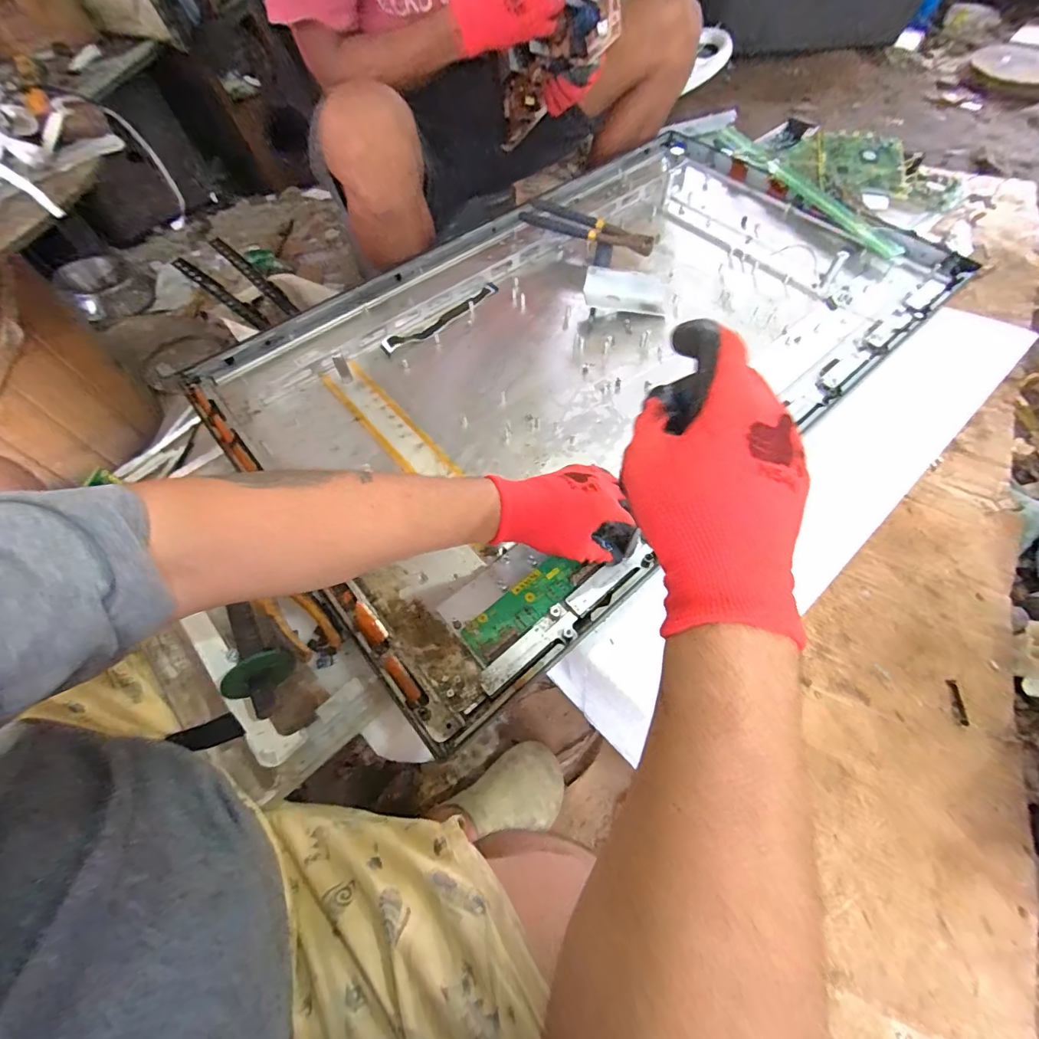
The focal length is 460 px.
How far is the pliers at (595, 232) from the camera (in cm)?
76.5
